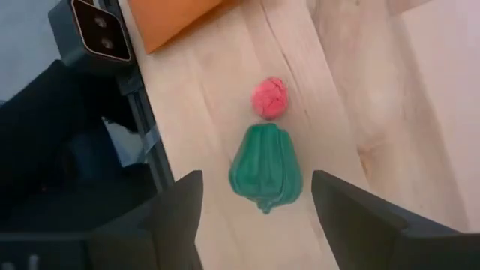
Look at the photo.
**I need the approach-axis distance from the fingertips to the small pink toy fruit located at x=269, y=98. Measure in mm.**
Something like 74 millimeters.

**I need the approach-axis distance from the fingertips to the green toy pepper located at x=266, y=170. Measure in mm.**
Something like 38 millimeters.

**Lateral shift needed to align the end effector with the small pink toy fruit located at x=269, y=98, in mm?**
Approximately 11 millimeters to the right.

